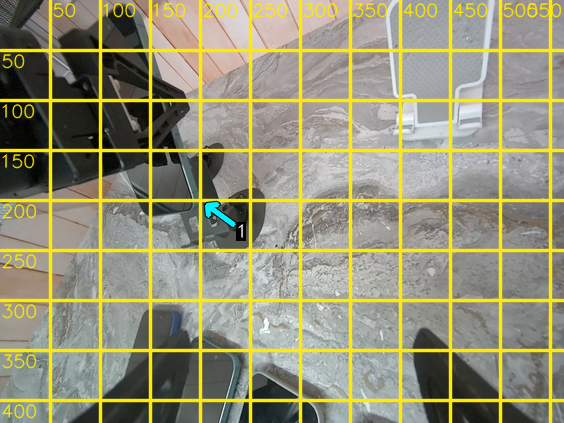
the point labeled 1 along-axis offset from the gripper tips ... 6.2 inches
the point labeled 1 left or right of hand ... left
